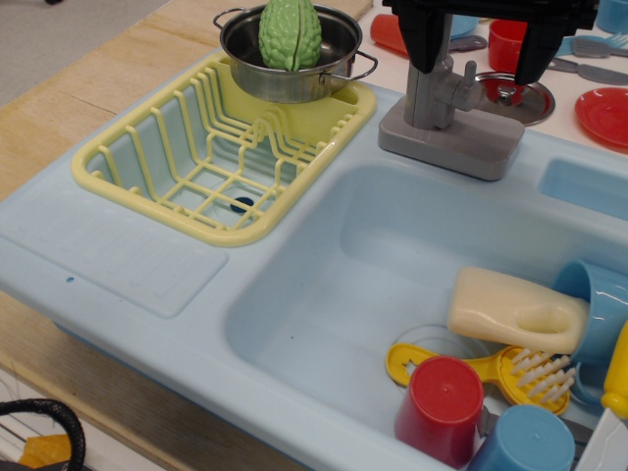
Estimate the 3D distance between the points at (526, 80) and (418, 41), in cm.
5.9
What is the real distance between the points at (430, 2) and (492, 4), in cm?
3.0
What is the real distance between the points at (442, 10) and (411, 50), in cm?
2.7
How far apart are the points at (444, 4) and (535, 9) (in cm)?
4.2
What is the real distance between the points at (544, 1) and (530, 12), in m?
0.007
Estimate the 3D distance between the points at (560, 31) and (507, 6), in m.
0.03
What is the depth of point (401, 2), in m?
0.29
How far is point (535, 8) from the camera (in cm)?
27.4
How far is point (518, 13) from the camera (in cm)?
27.9
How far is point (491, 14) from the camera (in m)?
0.28
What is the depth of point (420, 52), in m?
0.31
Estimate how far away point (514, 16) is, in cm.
28.2
